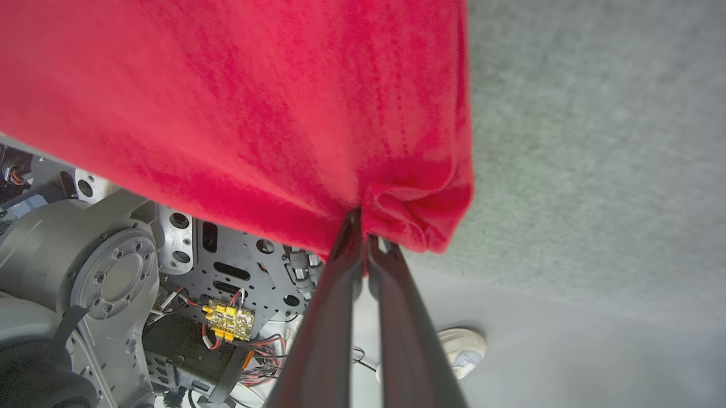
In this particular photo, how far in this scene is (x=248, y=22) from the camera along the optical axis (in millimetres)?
77
